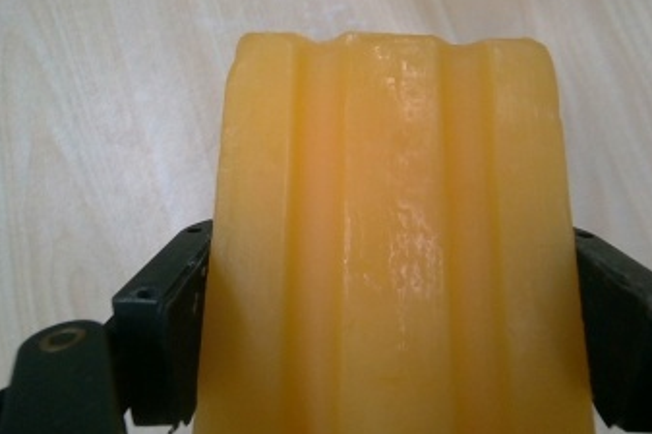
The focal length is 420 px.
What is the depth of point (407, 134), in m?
0.080
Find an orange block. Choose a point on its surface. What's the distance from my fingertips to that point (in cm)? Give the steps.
Where the fingertips would meet: pixel (373, 235), depth ≈ 11.2 cm
Orange block: pixel (395, 260), depth ≈ 7.5 cm
Ahead = object depth − fingertip depth = 7.5 − 11.2 = -3.7 cm
Right of the fingertips ≈ 0.1 cm
Down from the fingertips ≈ 0.2 cm
Total distance = √(ahead² + right² + down²) = √((-3.7)² + 0.1² + 0.2²) = 3.7 cm
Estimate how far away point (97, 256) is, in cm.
14.9
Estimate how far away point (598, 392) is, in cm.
7.3
